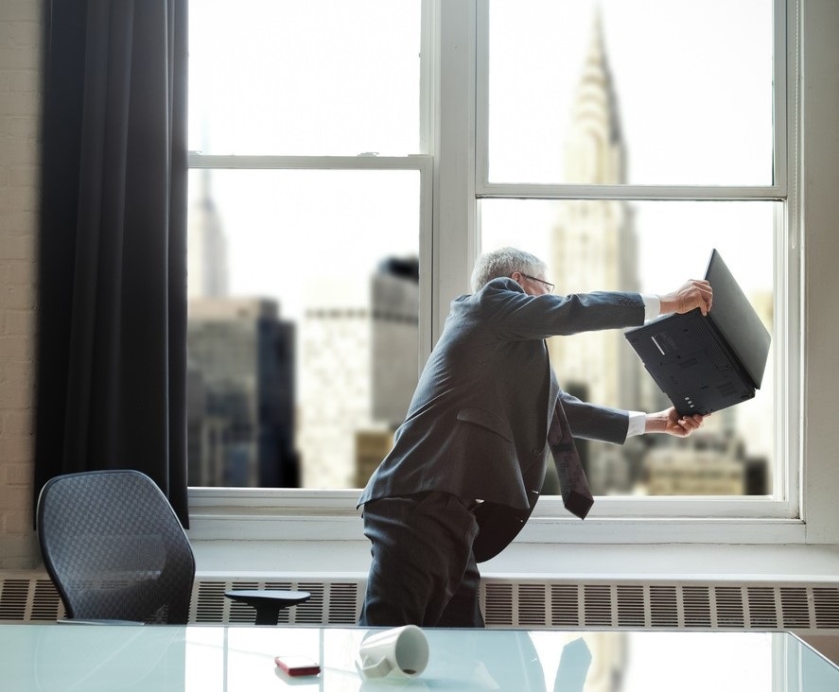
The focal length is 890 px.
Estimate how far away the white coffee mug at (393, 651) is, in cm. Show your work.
Edge pixels: (358, 651), (429, 651)
Actual span across the line of sight: about 11.3 cm
Span in pixels = 429 - 358 = 71 px
Distance = focal length * actual span / span in pixels = 890 * 11.3 / 71 = 141.6 cm
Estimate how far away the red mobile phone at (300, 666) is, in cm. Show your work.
Edge pixels: (276, 666), (320, 668)
Actual span across the line of sight: about 7.3 cm
Span in pixels = sqrt((320 - 276)^2 + (668 - 666)^2) = 44 px
Distance = focal length * actual span / span in pixels = 890 * 7.3 / 44 = 147.7 cm
